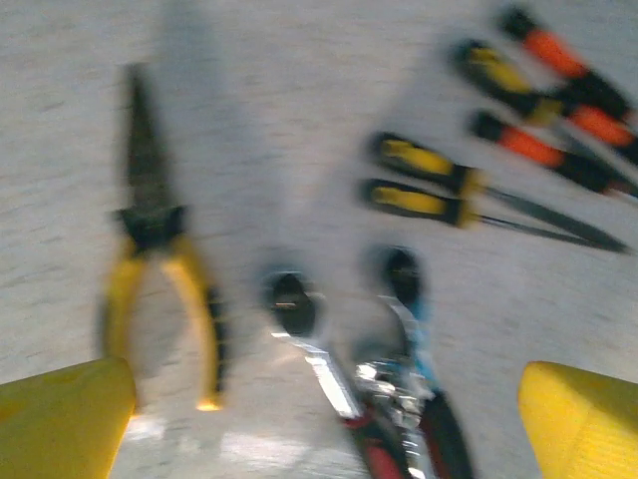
Question: if the hand moves 41 mm straight ahead, does it still fall short of the pliers at [152, 230]
(Y/N)
Answer: Y

Question: Say whether the arm needs to shift left or right to align with the pliers at [152, 230].
Answer: Left

